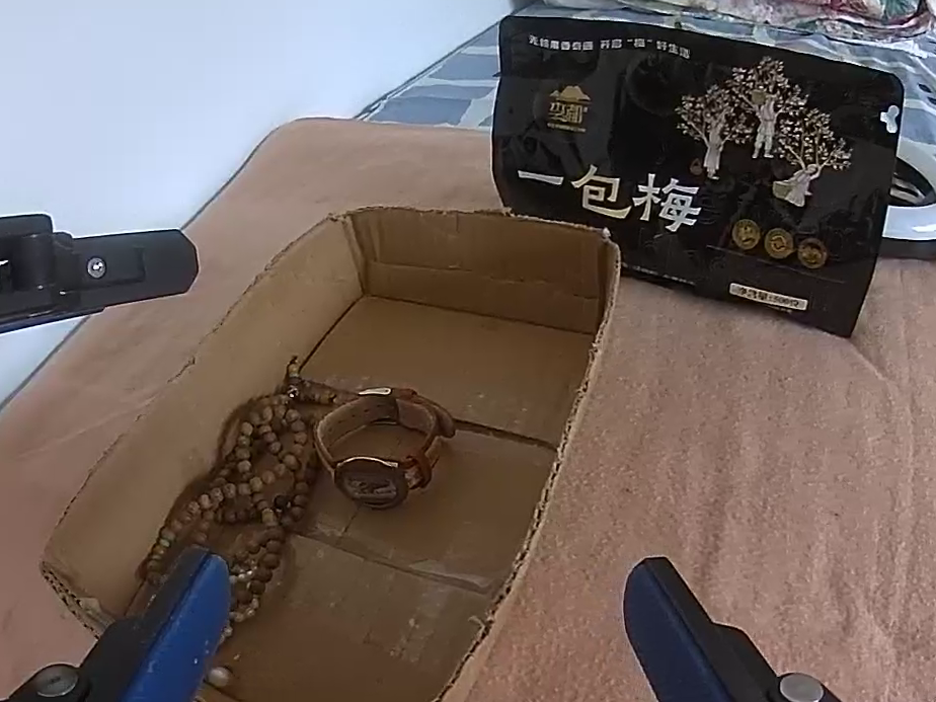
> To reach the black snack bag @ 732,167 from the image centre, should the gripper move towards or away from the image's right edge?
Towards
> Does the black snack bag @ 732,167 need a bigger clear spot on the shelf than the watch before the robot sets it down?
Yes
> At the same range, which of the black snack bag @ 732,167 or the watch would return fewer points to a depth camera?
The watch
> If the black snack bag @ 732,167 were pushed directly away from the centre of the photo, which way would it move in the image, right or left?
Right
